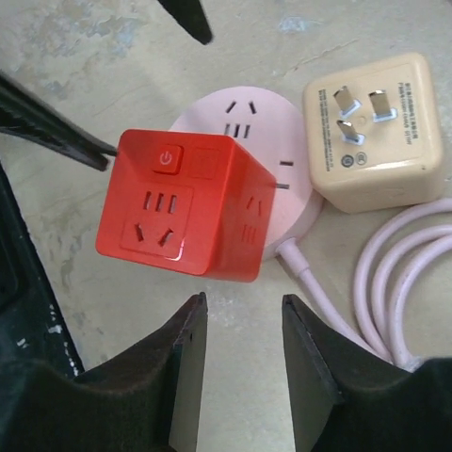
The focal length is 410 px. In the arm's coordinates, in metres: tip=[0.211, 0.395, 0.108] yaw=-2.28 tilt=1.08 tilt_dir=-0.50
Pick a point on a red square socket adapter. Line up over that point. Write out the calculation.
Red square socket adapter: at (188, 202)
Going straight down, the gripper lands at: (305, 312)
Offset right in the image ≈ -0.027 m
Offset up in the image ≈ 0.042 m
Image right, in the arm's axes = (cos(yaw), sin(yaw)) = (cos(-2.28), sin(-2.28)) = (-0.651, -0.759)
Image up, in the arm's axes = (-sin(yaw), cos(yaw)) = (0.759, -0.651)
Move = offset right · image right + offset up · image up = -0.027 · (-0.651, -0.759) + 0.042 · (0.759, -0.651) = (0.049, -0.007) m
Target = tip + move = (0.211, 0.395) + (0.049, -0.007) = (0.260, 0.388) m
Length of the move = √(0.049² + (-0.007)²) = 0.049 m
Lined up already (within 0.02 m)? 0.049 ≥ 0.02, so no
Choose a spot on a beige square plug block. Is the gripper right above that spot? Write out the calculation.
Beige square plug block: at (374, 140)
Going straight down, the gripper lands at: (305, 312)
Offset right in the image ≈ 0.047 m
Offset up in the image ≈ 0.069 m
Image right, in the arm's axes = (cos(yaw), sin(yaw)) = (cos(-2.28), sin(-2.28)) = (-0.651, -0.759)
Image up, in the arm's axes = (-sin(yaw), cos(yaw)) = (0.759, -0.651)
Move = offset right · image right + offset up · image up = 0.047 · (-0.651, -0.759) + 0.069 · (0.759, -0.651) = (0.022, -0.081) m
Target = tip + move = (0.211, 0.395) + (0.022, -0.081) = (0.233, 0.314) m
Length of the move = √(0.022² + (-0.081)²) = 0.084 m
Lined up (within 0.02 m)? 0.084 ≥ 0.02, so no
